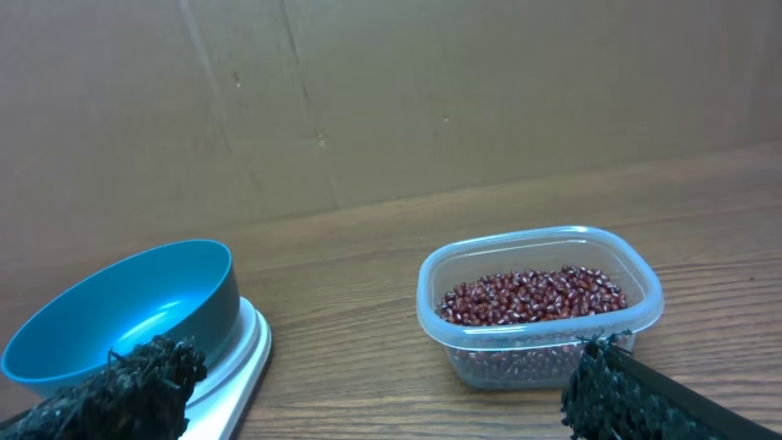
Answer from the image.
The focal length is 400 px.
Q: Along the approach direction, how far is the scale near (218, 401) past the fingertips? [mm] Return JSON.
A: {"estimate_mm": 146}
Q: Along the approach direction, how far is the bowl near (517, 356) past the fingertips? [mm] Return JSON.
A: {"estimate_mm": 121}
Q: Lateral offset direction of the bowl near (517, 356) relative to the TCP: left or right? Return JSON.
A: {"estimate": "right"}
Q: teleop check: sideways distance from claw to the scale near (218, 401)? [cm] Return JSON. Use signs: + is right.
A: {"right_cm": -13.3}
